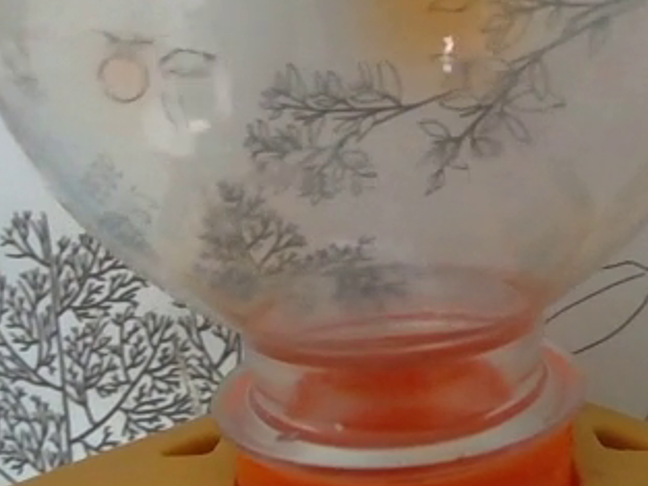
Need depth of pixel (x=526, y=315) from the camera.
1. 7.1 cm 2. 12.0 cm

1

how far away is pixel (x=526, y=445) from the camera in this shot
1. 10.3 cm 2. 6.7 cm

2

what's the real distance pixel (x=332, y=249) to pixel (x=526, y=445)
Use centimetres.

2.3 cm.

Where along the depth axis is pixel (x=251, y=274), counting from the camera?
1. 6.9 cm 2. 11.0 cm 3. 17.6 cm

1

